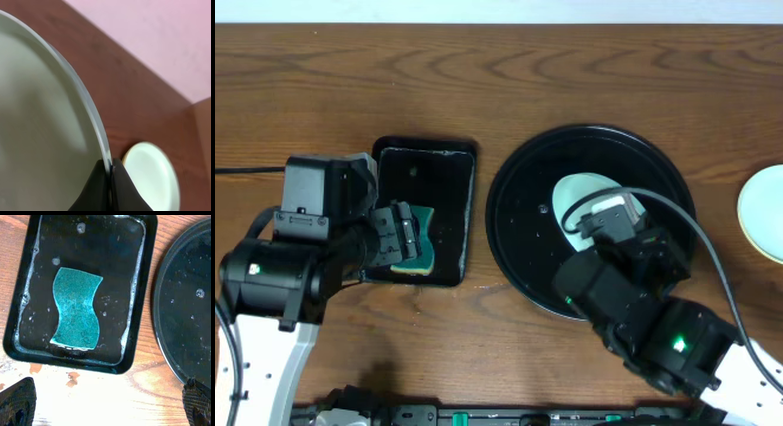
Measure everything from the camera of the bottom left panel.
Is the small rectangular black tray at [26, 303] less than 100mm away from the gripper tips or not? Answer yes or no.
no
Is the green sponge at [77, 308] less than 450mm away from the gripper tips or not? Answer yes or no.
yes
